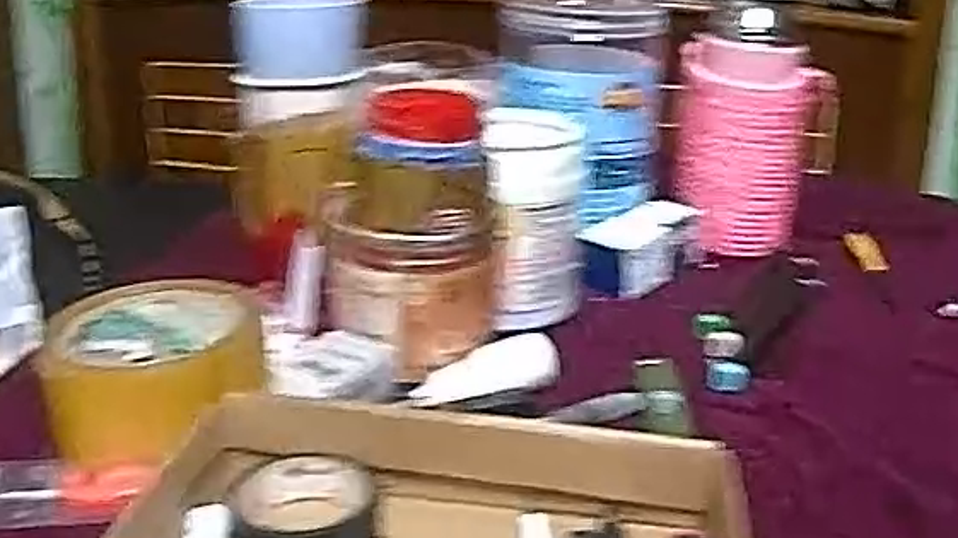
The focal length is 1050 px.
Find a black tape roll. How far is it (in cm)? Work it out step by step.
Position in the image: (303, 514)
Edge pixels: (231, 515), (376, 515)
Apparent size = 376 - 231 = 145 px
Physical size ≈ 5.4 cm
Depth = focal length × physical size / apparent size = 1050 × 5.4 / 145 = 39.1 cm
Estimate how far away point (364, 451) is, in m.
0.408
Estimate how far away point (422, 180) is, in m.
0.450
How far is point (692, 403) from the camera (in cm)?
49.8
